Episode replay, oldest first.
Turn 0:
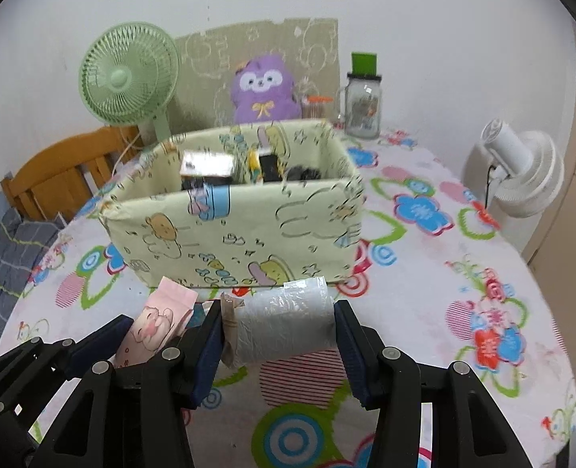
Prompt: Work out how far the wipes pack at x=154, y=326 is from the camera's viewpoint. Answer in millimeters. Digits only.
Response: 114

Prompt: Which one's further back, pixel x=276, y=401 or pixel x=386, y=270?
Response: pixel x=386, y=270

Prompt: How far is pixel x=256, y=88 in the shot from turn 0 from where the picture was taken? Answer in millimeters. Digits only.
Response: 440

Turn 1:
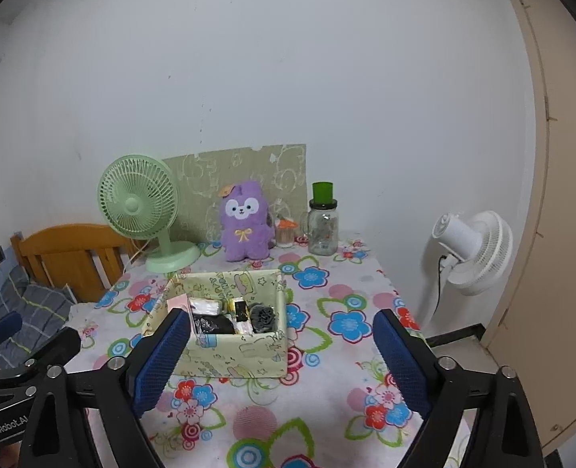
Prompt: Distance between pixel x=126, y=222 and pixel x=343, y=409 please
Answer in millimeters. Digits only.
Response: 576

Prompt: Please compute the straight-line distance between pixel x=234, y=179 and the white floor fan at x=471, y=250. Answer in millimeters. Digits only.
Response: 756

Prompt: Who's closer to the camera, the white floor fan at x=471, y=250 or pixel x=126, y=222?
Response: pixel x=126, y=222

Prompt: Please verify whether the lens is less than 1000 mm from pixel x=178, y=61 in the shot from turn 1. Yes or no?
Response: Yes.

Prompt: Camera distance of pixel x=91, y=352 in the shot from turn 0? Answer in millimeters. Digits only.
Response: 88

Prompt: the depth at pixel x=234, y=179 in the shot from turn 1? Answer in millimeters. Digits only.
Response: 703

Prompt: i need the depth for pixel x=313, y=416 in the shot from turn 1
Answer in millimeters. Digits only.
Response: 250

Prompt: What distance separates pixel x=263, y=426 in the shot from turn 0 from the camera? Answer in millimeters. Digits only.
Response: 120

